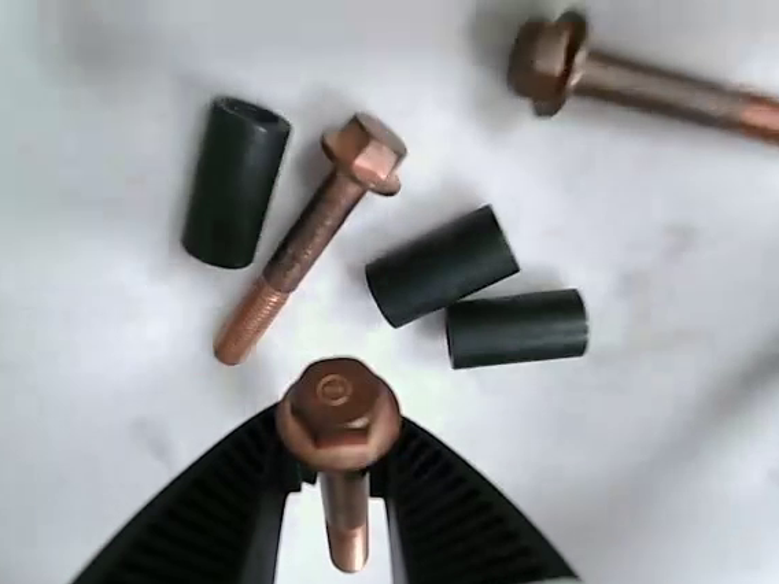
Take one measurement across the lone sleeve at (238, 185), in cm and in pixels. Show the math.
True size ≈ 1.7 cm
Opposite edges: (193, 173), (271, 195)
Size in the image = sqrt((271 - 193)^2 + (195 - 173)^2) = 81 px
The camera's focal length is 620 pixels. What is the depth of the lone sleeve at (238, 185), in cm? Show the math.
Distance = focal length * true size / size in the image = 620 * 1.7 / 81 = 13.0 cm
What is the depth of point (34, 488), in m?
0.210
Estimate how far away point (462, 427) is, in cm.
19.2
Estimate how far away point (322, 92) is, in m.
0.147
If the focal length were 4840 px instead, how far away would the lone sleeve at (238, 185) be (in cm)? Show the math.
Distance = focal length * true size / size in the image = 4840 * 1.7 / 81 = 101.6 cm
